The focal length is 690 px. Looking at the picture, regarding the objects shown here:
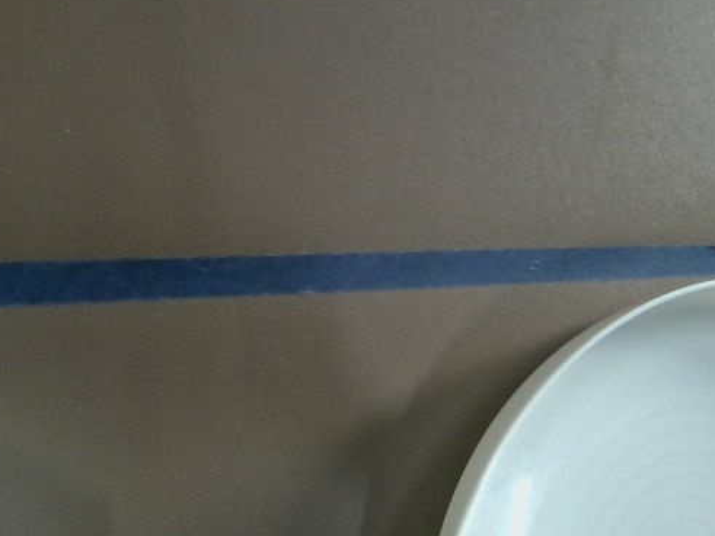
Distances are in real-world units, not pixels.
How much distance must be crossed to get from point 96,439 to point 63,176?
0.194 feet

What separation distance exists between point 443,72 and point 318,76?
0.03 meters

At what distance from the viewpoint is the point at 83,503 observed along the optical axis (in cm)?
15.5

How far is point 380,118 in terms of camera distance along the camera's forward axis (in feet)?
0.56

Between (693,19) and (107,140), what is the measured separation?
169 mm

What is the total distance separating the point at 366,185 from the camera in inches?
6.76

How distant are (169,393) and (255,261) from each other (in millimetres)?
37

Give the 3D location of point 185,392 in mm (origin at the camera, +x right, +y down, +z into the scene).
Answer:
(-40, 29, 161)

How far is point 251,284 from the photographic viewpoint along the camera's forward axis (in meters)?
0.16

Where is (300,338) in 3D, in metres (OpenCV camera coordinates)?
(-0.014, 0.017, 0.168)

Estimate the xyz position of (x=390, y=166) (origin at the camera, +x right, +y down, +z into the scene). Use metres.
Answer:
(0.008, -0.026, 0.174)

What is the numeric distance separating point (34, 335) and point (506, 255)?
0.390 feet

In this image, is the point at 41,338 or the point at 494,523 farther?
the point at 494,523

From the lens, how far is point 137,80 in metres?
0.15

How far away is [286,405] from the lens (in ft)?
0.55

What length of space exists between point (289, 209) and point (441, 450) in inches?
3.02

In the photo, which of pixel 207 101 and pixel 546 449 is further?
pixel 546 449

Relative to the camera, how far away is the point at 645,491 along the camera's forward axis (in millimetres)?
203

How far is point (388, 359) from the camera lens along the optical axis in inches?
6.94

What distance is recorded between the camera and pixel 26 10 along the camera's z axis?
0.14m

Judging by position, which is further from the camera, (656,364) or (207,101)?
(656,364)
